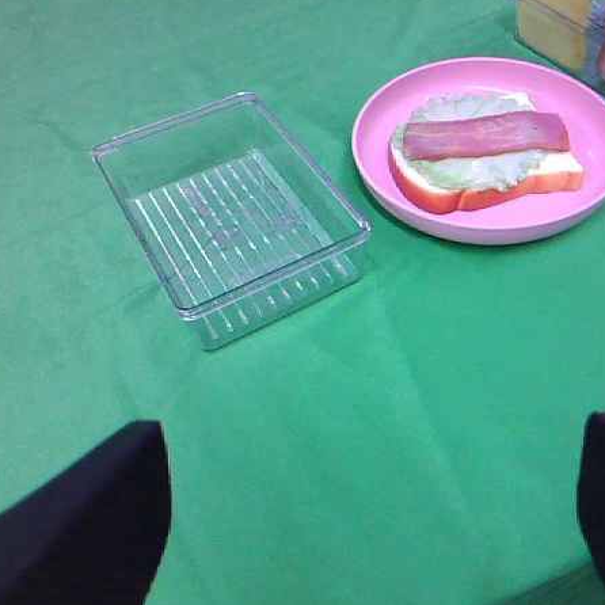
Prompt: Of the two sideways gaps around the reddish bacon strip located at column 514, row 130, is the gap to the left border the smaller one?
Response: No.

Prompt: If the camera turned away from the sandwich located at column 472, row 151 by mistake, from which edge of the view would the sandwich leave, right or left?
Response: Right.

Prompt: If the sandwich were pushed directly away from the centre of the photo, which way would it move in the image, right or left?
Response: Right.

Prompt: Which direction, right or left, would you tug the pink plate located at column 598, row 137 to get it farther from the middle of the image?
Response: Right.

